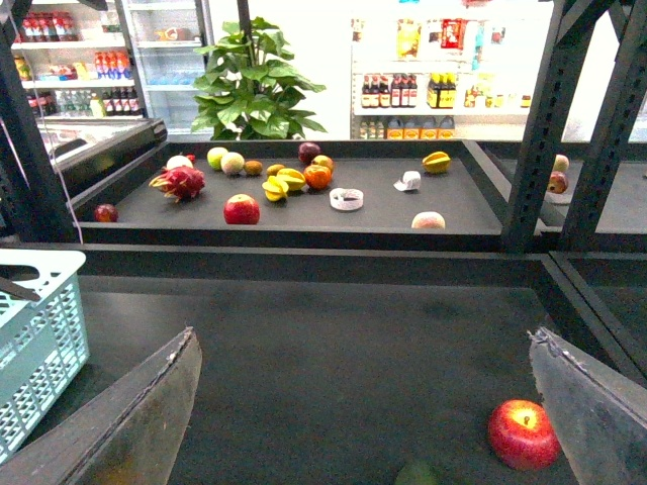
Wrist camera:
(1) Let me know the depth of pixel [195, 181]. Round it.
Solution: around 1.2 m
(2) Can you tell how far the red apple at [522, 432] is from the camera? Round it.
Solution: around 0.5 m
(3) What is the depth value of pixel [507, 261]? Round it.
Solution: around 0.8 m
